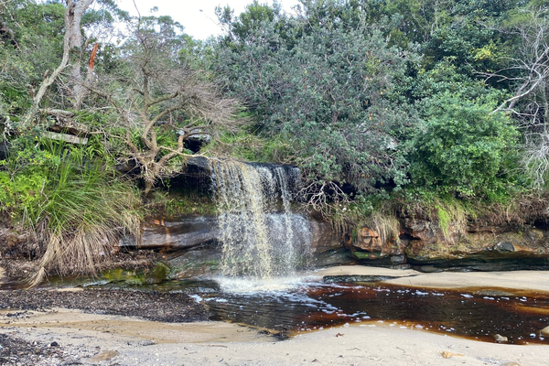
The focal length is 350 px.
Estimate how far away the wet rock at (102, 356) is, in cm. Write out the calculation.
Edges: (89, 358), (119, 353)
Physical span ≈ 29.2 cm
Span in pixels = √((119 - 89)² + (358 - 353)²) = 30 px
Depth = focal length · physical span / span in pixels = 350 · 29.2 / 30 = 340.7 cm
